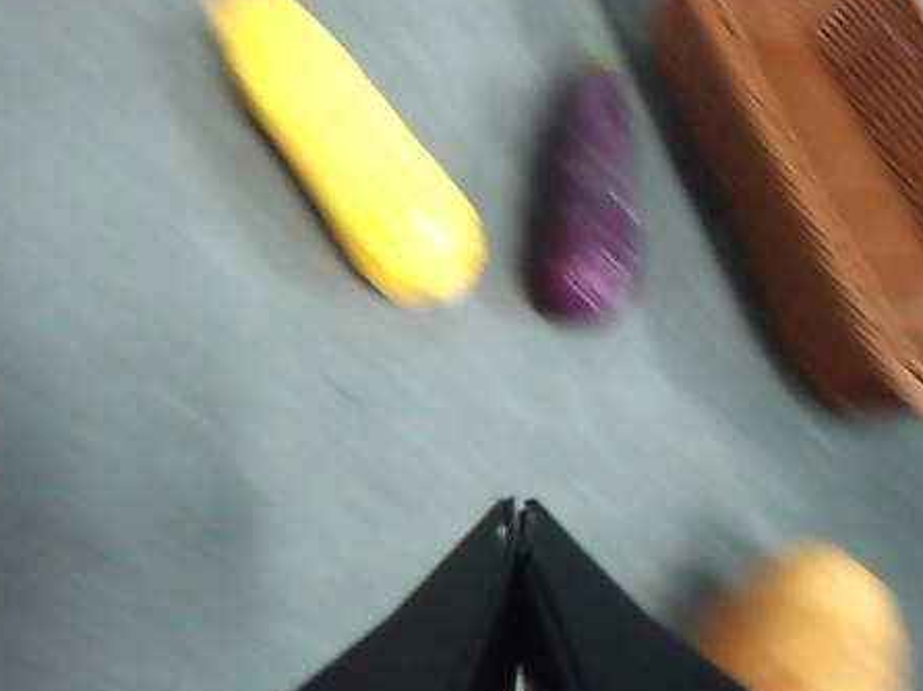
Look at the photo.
Distance and direction, both horizontal and vertical, from the gripper's aim to the yellow vegetable @ [402, 222] in inches?
Answer:
1.5 in left and 0.0 in up to line up with the yellow vegetable @ [402, 222].
The dark purple eggplant sideways from the fingers: how far in inches?
Answer:
Roughly 1.0 in right.
What's the distance from my viewpoint to the dark purple eggplant in inches?
Answer:
Roughly 13.7 in from the viewpoint.
